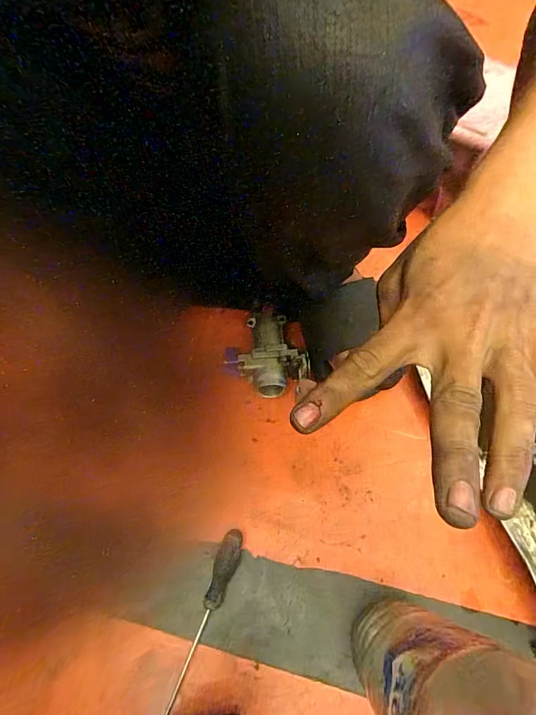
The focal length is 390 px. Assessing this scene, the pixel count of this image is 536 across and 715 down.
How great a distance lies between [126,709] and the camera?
38.6 cm

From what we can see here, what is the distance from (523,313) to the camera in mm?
187

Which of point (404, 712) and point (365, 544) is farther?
point (365, 544)

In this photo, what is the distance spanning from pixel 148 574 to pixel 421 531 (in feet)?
1.041

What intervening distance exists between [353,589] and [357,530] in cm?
6.0

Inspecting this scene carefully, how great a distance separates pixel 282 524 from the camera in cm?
45.8

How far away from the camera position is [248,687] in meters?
0.391

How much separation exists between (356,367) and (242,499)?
348 millimetres

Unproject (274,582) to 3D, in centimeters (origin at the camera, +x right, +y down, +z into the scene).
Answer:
(0.7, 24.9, 43.1)

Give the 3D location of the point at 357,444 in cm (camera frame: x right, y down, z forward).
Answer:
(11.3, 11.0, 49.4)

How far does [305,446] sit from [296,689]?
0.242m

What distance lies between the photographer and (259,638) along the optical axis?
1.342 ft

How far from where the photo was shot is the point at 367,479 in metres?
0.473

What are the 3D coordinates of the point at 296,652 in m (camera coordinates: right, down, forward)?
(0.029, 0.302, 0.401)

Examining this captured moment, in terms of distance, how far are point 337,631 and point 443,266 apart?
15.62 inches

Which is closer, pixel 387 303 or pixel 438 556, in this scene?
pixel 387 303

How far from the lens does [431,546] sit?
43.9cm

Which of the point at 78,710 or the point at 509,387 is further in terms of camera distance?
the point at 78,710

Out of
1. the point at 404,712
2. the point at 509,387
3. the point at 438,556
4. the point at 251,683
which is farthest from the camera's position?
the point at 438,556

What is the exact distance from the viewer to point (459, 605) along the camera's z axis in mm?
410

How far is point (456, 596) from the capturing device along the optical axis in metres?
0.414

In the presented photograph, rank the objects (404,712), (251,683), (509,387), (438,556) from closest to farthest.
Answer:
1. (509,387)
2. (404,712)
3. (251,683)
4. (438,556)

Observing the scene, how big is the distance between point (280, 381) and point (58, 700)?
1.332ft
